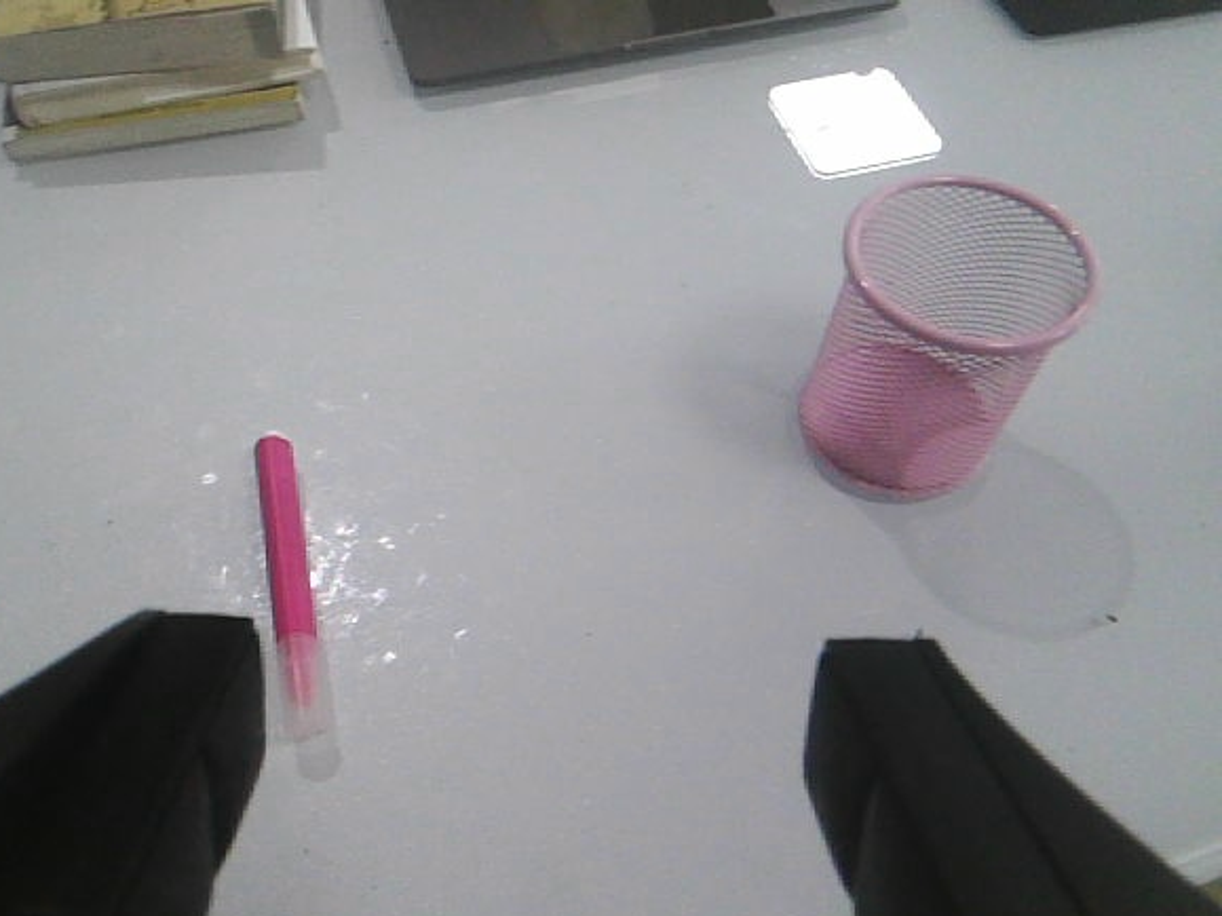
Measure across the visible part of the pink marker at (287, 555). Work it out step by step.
Physical size ≈ 12.5 cm
Endpoints: (271, 433), (311, 737)
Size in pixels = √((311 - 271)² + (737 - 433)²) = 307 px
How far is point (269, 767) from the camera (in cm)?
36.4
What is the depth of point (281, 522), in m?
0.40
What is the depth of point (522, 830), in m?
0.35
